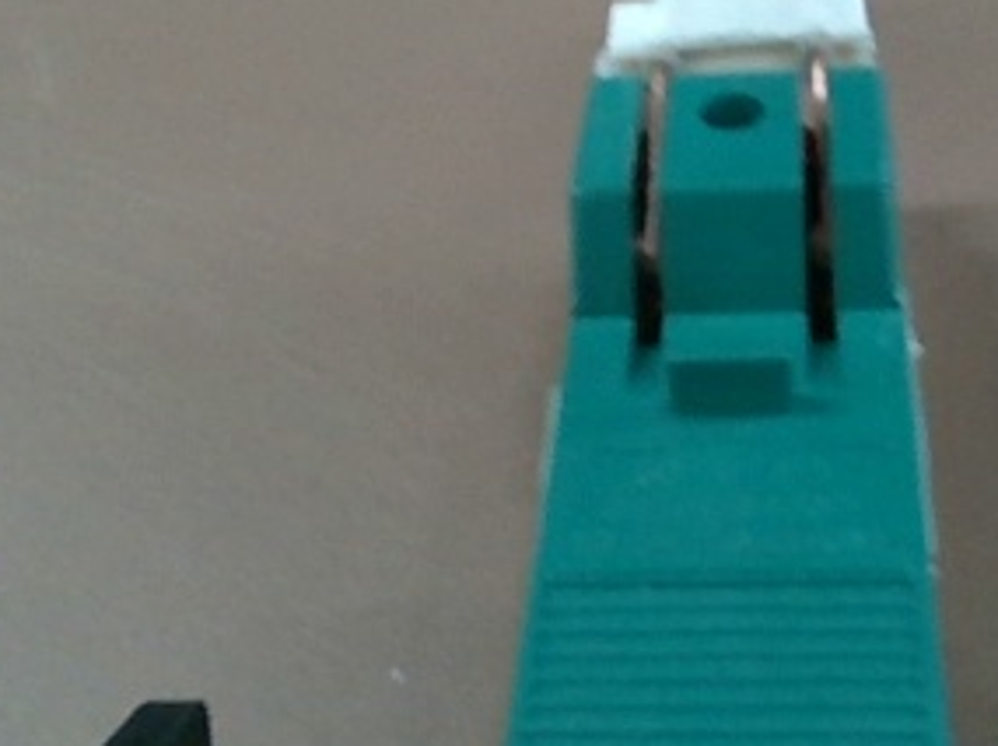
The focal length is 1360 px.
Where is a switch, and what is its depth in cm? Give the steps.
Pixel: (737, 576)
Endpoints: (546, 455), (924, 446)
Apparent size = √((924 - 546)² + (455 - 446)²) = 378 px
True size ≈ 4.4 cm
Distance = focal length × true size / apparent size = 1360 × 4.4 / 378 = 15.8 cm
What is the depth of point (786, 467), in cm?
15.6
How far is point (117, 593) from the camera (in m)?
0.188
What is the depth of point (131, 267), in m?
0.244
